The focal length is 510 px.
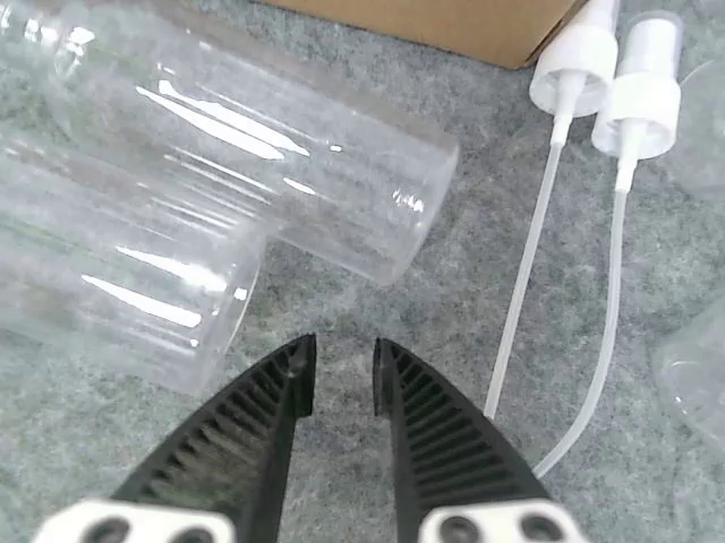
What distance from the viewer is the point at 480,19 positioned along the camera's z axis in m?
0.145

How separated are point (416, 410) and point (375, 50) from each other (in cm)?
11.4

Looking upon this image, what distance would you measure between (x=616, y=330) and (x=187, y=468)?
0.132 m

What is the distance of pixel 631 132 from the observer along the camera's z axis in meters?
0.152

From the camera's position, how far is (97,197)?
141 mm

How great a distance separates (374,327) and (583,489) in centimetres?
7.9

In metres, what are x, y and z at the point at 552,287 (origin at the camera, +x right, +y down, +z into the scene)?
(0.055, 0.005, 0.159)

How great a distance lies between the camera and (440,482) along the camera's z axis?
0.086 m

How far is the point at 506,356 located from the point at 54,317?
126mm

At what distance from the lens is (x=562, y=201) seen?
16.3cm

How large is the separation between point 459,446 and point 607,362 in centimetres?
8.6

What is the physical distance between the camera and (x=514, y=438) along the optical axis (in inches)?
5.97

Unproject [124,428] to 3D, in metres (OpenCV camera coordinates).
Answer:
(-0.065, 0.041, 0.134)

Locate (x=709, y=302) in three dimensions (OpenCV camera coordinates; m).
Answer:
(0.110, 0.010, 0.167)

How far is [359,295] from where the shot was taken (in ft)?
0.490

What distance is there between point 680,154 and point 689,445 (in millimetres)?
94

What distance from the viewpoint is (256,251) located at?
14.7 cm

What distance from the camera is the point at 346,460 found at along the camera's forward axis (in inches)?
5.60
